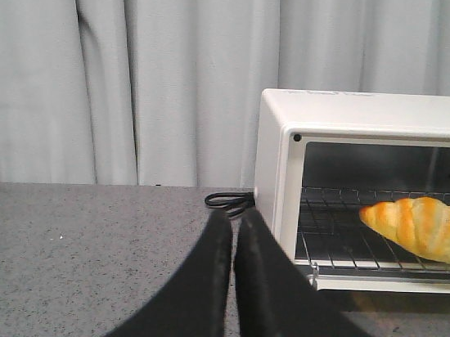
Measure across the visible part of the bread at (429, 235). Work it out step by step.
Actual size: about 6.0 cm
Edges: (421, 256), (442, 203)
Size in pixels = sqrt((442 - 421)^2 + (256 - 203)^2) = 57 px
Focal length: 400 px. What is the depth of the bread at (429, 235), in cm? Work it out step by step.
Distance from the camera = focal length * actual size / size in pixels = 400 * 6.0 / 57 = 42.1 cm
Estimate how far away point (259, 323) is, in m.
0.064
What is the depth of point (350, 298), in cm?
46.0
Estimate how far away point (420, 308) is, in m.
0.449
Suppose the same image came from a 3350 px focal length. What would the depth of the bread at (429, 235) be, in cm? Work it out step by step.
Distance from the camera = focal length * actual size / size in pixels = 3350 * 6.0 / 57 = 352.6 cm
